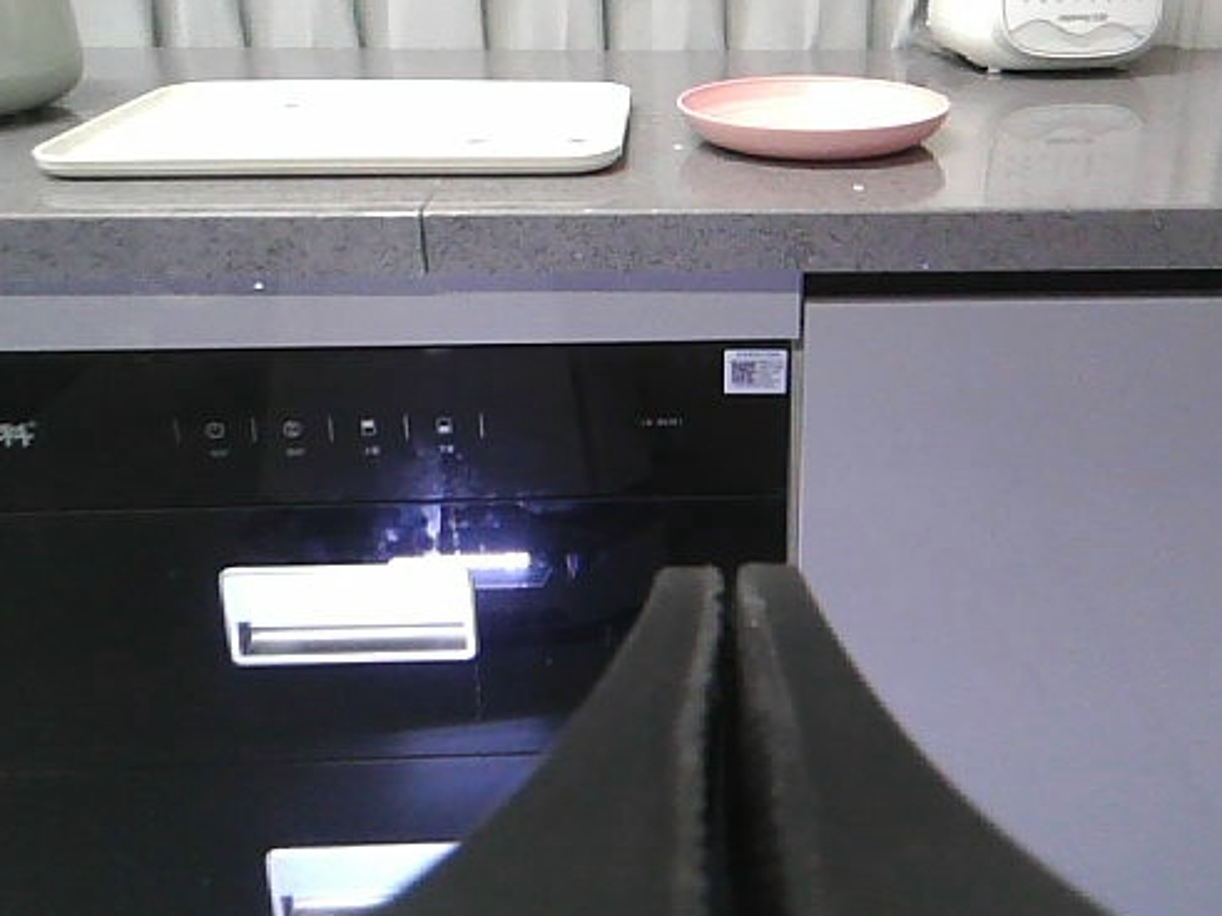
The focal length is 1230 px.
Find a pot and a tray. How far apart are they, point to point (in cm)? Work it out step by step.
Pot: at (11, 53), depth: about 90.1 cm
Tray: at (329, 125), depth: about 91.7 cm
Gap in the image plane: about 23.0 cm
Depth gap = 91.7 - 90.1 = 1.6 cm
Distance = sqrt(gap in the image plane^2 + depth gap^2) = sqrt(23.0^2 + 1.6^2) = 23.1 cm
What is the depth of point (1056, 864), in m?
0.936
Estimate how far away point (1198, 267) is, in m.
0.745
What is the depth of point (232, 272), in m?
0.725
